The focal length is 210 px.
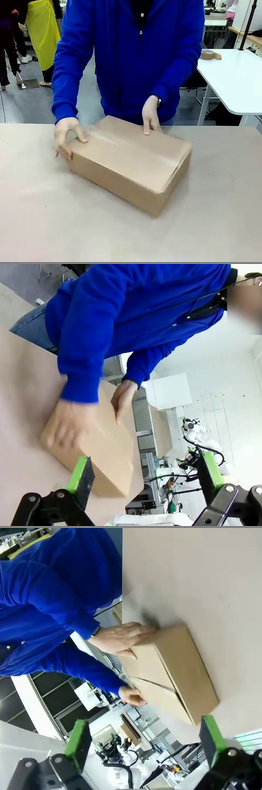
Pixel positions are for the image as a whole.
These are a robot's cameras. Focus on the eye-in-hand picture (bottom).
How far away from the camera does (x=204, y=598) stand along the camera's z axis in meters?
0.394

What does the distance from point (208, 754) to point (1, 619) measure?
674 millimetres

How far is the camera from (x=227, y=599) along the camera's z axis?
0.345 metres

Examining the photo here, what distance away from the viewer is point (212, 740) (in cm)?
10.7

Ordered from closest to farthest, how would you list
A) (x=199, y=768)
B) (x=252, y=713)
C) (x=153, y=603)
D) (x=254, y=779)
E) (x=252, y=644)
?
(x=254, y=779), (x=252, y=644), (x=252, y=713), (x=153, y=603), (x=199, y=768)

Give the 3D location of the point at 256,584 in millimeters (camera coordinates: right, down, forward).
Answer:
(195, -117, 273)

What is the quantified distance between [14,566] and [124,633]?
1.216 feet

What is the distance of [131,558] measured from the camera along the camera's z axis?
1.738ft

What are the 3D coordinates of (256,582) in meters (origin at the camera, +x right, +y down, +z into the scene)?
(0.193, -0.120, 0.271)

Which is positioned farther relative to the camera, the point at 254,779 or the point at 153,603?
the point at 153,603

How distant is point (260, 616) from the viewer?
300 millimetres

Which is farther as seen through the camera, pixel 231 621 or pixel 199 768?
pixel 199 768

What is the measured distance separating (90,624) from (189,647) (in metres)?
0.278

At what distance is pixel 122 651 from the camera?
60.3 centimetres

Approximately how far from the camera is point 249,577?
278 millimetres

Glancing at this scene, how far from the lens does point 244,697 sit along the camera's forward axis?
0.447 metres

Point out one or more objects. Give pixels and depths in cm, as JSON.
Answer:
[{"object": "box", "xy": [174, 673], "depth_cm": 49.0}]

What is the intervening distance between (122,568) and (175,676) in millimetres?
358
